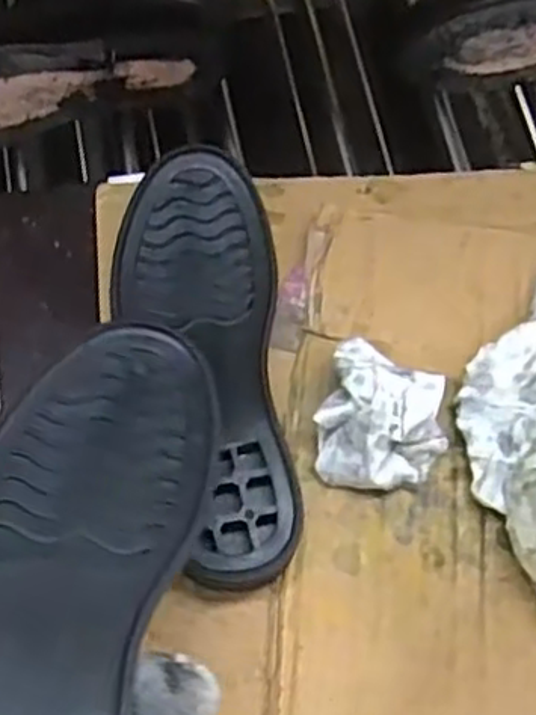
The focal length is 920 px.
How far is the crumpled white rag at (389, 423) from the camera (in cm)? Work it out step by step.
Edge pixels: (359, 337), (359, 490)
Real size: about 6.6 cm
Size in pixels = 490 - 337 = 153 px
Depth = focal length * real size / size in pixels = 920 * 6.6 / 153 = 39.7 cm
